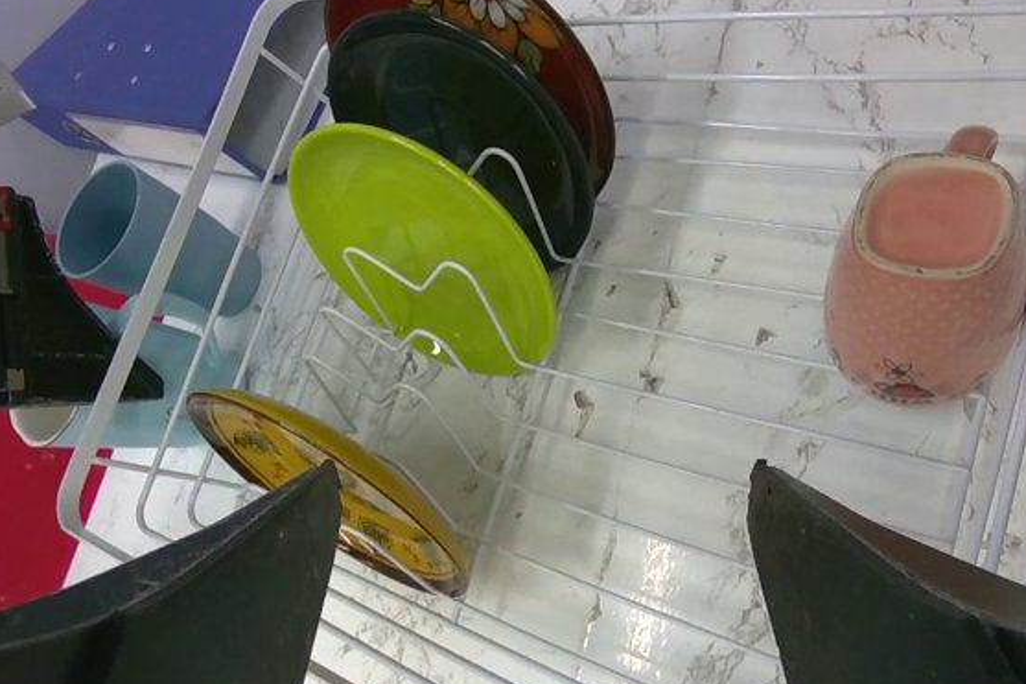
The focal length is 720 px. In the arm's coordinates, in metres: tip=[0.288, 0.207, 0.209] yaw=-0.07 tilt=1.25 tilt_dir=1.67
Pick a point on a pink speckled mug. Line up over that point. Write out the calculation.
Pink speckled mug: pixel (923, 264)
Where the gripper would land: (746, 566)
Error right in the picture ≈ 0.082 m
Error up in the picture ≈ 0.072 m
Picture right, in the arm's axes = (cos(yaw), sin(yaw)) = (cos(-0.07), sin(-0.07)) = (0.998, -0.070)
Picture up, in the arm's axes = (-sin(yaw), cos(yaw)) = (0.070, 0.998)
Move = error right × picture right + error up × picture up = 0.082 × (0.998, -0.070) + 0.072 × (0.070, 0.998) = (0.087, 0.066) m
Target = tip + move = (0.288, 0.207) + (0.087, 0.066) = (0.375, 0.273) m
Distance to move = √(0.087² + 0.066²) = 0.109 m
Lined up already (within 0.02 m)? 0.109 ≥ 0.02, so no
